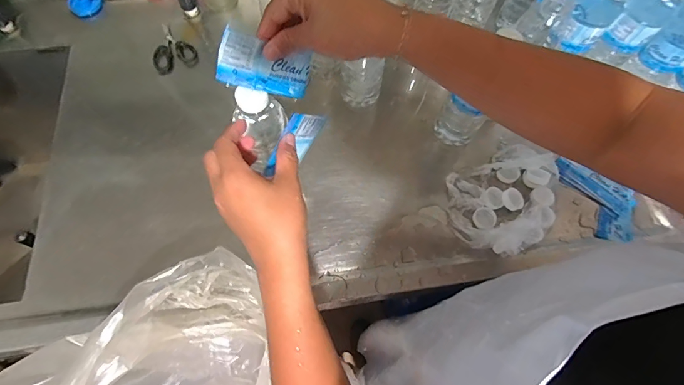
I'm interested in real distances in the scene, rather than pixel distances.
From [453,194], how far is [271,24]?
0.34 m

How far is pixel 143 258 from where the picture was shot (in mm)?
512

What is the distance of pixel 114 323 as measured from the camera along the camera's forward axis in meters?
0.39

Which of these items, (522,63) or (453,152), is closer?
(522,63)

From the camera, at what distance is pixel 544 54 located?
301mm

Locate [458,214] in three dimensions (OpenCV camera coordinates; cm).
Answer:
(16.5, 3.1, 52.1)

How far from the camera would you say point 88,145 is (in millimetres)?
569

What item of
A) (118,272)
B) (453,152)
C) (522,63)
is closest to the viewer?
(522,63)

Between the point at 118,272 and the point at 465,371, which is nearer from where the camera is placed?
the point at 465,371

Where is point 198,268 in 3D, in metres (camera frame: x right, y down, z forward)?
(-0.167, 0.089, 0.428)

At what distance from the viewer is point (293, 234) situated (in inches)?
11.81

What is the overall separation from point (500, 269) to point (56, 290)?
0.58 m

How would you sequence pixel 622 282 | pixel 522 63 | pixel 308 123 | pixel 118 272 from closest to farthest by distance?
pixel 622 282
pixel 522 63
pixel 308 123
pixel 118 272

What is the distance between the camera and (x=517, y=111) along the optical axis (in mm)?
319

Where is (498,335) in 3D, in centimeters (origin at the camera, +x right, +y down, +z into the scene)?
(10.9, 9.9, 25.5)

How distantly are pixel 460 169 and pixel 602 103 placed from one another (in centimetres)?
26.5

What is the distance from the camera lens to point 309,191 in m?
0.55

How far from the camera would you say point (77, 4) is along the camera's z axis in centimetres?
64.8

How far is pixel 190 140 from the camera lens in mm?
575

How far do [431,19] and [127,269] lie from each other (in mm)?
482

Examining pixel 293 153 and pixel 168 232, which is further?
pixel 168 232

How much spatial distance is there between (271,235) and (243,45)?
0.16 meters

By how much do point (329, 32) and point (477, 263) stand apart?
0.36 meters
